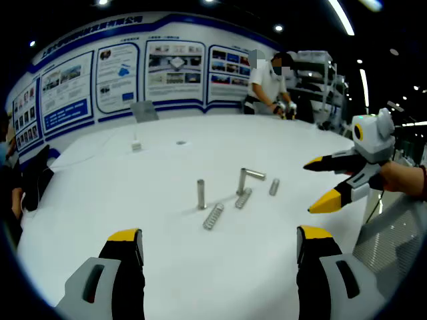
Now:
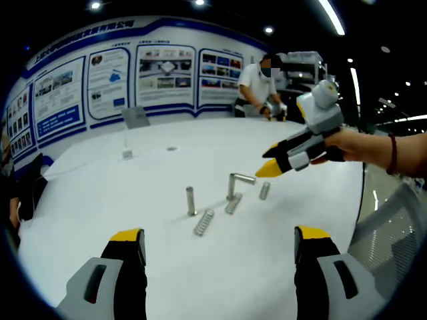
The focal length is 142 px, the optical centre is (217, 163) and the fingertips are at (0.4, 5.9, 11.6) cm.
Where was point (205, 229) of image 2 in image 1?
[214, 223]
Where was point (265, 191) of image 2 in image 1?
[274, 187]
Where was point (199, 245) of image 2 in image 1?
[207, 239]
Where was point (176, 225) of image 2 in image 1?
[185, 218]
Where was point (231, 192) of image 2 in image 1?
[241, 187]
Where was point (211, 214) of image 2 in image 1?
[221, 208]
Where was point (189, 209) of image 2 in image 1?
[198, 203]
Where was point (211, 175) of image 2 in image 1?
[221, 169]
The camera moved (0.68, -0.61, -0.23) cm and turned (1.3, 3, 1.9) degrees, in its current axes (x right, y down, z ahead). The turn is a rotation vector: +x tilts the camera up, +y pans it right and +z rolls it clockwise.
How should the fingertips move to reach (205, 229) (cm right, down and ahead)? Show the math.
Match in image 1: (214, 223)
Lens distortion: small
Without the rotation = (214, 223) rotated by (-1.3, -3, -1.9) degrees = (209, 227)
Parallax in x = 209 - 205 = 4 px, too small to triangulate
Depth ≈ 21.2 cm
Right of the camera ≈ -1.9 cm
Down from the camera ≈ 10.8 cm
From the fingertips = (right, down, depth) - fingertips = (-1.9, 10.8, 21.2) - (0.4, 5.9, 11.6) = (-2.3, 4.9, 9.6) cm
Between the fingers? no
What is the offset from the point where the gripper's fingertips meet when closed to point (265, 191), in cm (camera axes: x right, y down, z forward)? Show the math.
Match in image 1: (274, 187)
Lens distortion: small
Without the rotation = (274, 187) rotated by (-1.3, -3, -1.9) degrees = (267, 188)
Parallax in y = 188 - 191 = -3 px, too small to triangulate
Depth ≈ 29.8 cm
Right of the camera ≈ 10.7 cm
Down from the camera ≈ 6.1 cm
From the fingertips = (right, down, depth) - fingertips = (10.7, 6.1, 29.8) - (0.4, 5.9, 11.6) = (10.3, 0.2, 18.2) cm
Between the fingers? no
